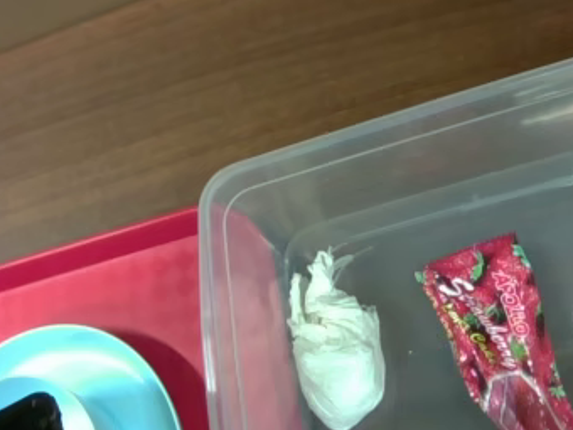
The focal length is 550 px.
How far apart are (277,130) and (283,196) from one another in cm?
11.8

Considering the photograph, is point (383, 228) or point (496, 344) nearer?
point (496, 344)

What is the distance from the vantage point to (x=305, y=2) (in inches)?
16.09

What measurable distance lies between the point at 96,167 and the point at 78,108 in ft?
0.201

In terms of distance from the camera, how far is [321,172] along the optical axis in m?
0.247

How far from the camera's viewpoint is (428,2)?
37.4 cm

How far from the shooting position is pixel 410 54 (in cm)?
36.2

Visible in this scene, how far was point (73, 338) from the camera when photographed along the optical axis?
0.341 meters

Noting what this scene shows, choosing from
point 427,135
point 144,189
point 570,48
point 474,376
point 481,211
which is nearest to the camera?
point 427,135

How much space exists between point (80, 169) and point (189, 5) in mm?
157

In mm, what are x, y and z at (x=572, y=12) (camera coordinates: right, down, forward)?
(183, -130, 337)

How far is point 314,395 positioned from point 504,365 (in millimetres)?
94

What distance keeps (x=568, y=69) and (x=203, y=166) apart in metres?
0.240

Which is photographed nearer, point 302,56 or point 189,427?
point 189,427

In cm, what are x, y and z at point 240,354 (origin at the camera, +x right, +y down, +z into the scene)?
(-1.9, 5.8, 22.6)

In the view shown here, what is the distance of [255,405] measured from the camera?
225 millimetres

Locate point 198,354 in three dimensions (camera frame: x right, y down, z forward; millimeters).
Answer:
(-51, 82, 324)

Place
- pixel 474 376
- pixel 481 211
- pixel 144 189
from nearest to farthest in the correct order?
pixel 474 376, pixel 481 211, pixel 144 189

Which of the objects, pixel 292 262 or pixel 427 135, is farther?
pixel 292 262

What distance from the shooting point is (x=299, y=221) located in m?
0.303

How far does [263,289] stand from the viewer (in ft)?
0.925

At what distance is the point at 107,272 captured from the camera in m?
0.365

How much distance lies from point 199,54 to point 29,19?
162 mm
